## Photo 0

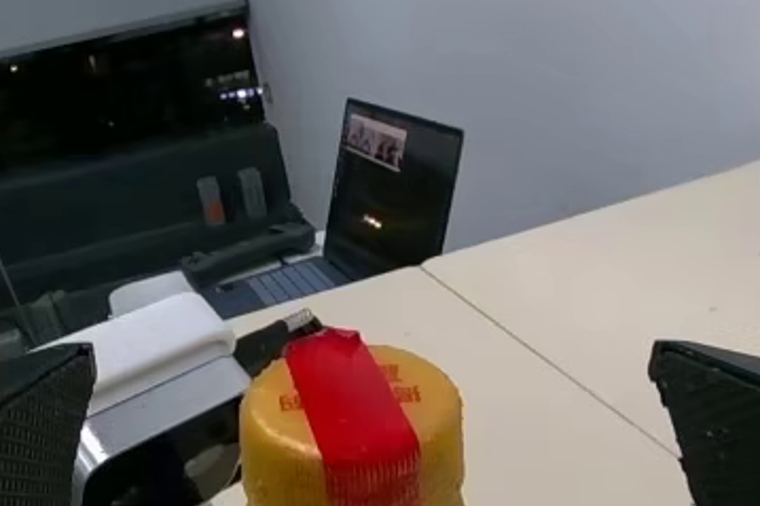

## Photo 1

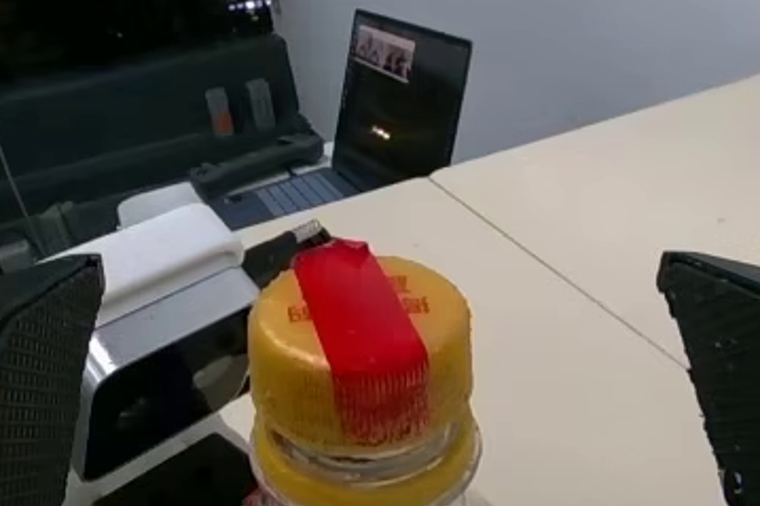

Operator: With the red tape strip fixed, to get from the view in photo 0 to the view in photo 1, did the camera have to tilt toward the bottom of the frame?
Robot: yes
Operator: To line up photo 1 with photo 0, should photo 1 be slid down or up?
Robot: down
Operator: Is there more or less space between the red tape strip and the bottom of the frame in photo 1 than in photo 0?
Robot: more
